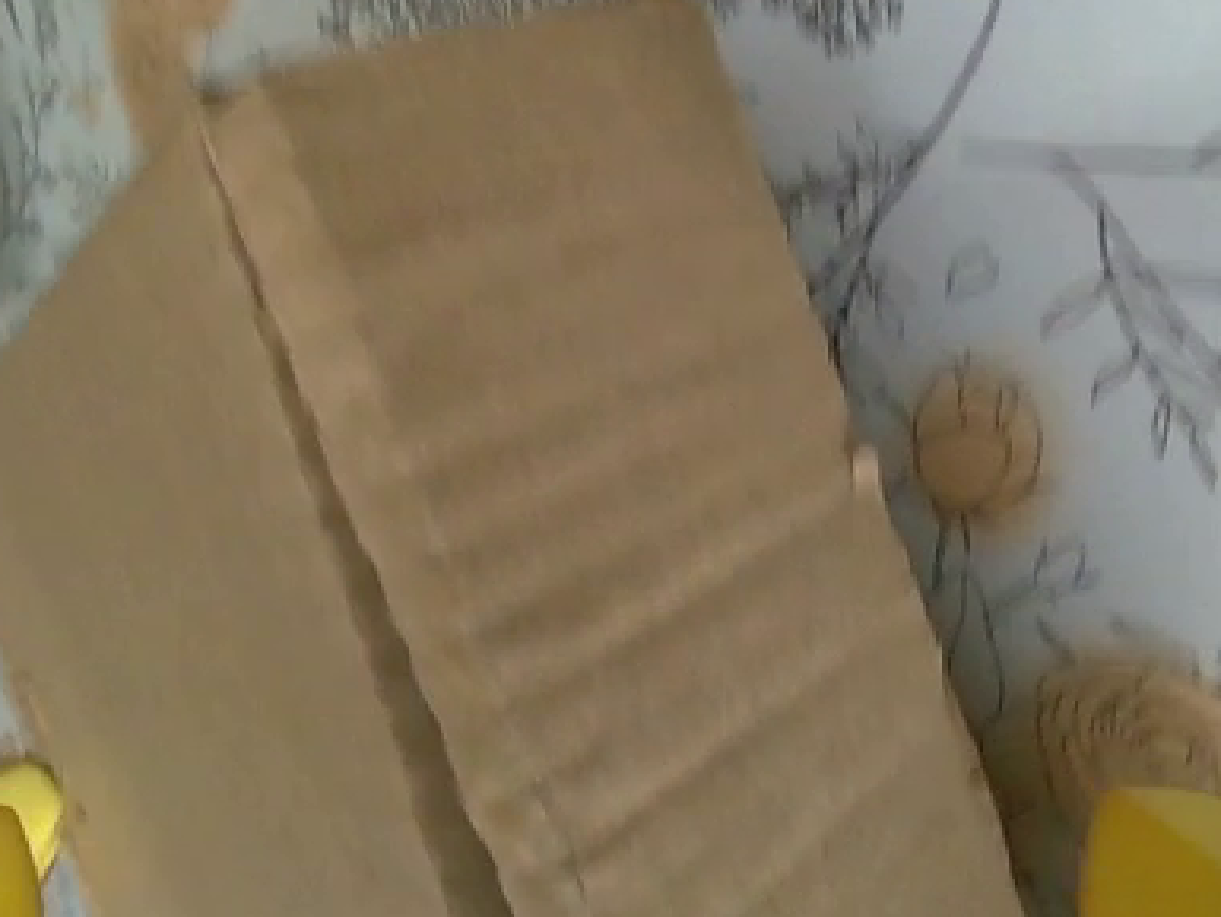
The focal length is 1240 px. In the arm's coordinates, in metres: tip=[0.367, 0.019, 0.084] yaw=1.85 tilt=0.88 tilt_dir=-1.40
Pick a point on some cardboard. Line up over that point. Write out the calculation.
Cardboard: at (413, 518)
Spot straight below the gripper: (652, 799)
Offset right in the picture ≈ -0.014 m
Offset up in the picture ≈ 0.024 m
Picture right, in the arm's axes = (cos(yaw), sin(yaw)) = (cos(1.85), sin(1.85)) = (-0.276, 0.961)
Picture up, in the arm's axes = (-sin(yaw), cos(yaw)) = (-0.961, -0.276)
Move = offset right * picture right + offset up * picture up = -0.014 * (-0.276, 0.961) + 0.024 * (-0.961, -0.276) = (-0.019, -0.020) m
Target = tip + move = (0.367, 0.019) + (-0.019, -0.020) = (0.348, -0.001) m
Length of the move = sqrt((-0.019)^2 + (-0.020)^2) = 0.028 m
Lined up already (within 0.02 m)? 0.028 >= 0.02, so no
